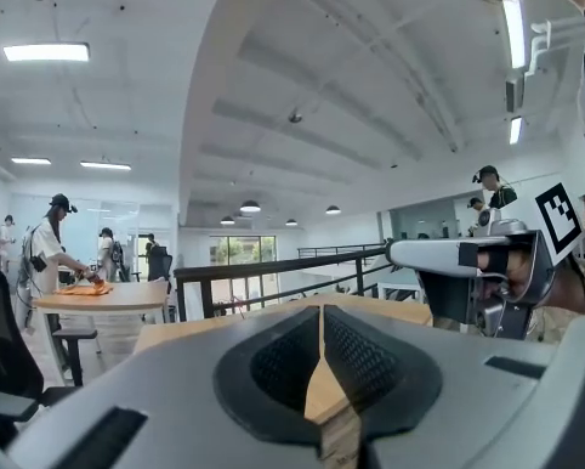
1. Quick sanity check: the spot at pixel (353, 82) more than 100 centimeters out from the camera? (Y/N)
Y
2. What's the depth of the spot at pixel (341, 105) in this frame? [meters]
around 2.922 meters
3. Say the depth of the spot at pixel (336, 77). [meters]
around 2.375 meters
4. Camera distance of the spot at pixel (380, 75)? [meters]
around 2.194 meters
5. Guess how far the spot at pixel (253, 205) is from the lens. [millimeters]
around 5077 millimeters
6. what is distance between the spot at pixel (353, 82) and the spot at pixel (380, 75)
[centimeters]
around 49.0 centimeters
